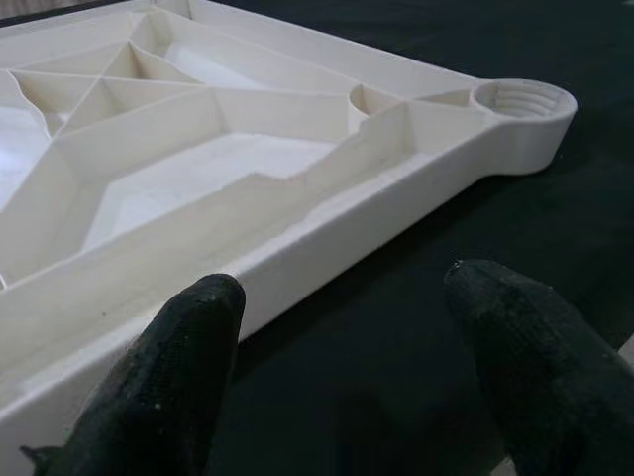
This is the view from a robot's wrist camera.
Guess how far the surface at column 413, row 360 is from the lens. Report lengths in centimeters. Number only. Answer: 15.2
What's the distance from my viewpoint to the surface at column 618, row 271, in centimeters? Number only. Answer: 17.8
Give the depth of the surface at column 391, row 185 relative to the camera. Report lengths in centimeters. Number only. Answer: 16.7
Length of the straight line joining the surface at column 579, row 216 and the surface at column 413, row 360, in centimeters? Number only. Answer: 12.0
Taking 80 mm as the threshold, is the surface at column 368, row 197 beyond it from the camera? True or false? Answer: True.
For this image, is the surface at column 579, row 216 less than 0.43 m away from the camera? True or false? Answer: True.
